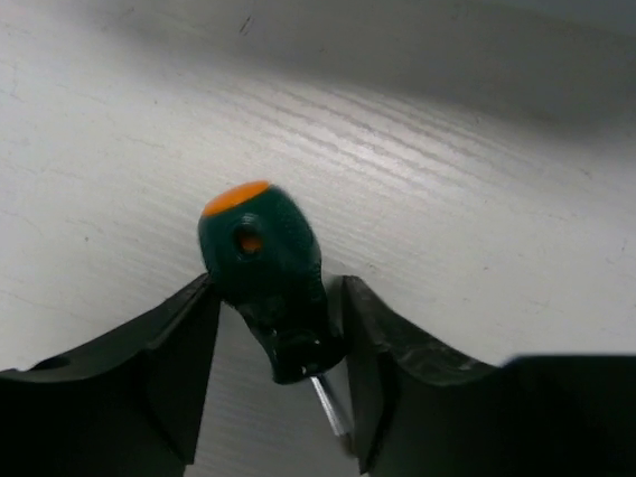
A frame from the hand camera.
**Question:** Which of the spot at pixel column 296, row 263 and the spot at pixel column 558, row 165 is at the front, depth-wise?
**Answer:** spot at pixel column 296, row 263

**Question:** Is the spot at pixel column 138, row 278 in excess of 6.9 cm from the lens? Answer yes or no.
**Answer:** Yes

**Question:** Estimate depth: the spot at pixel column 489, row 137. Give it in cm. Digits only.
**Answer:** 15.1

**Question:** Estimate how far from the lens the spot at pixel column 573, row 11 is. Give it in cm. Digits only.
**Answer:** 14.8

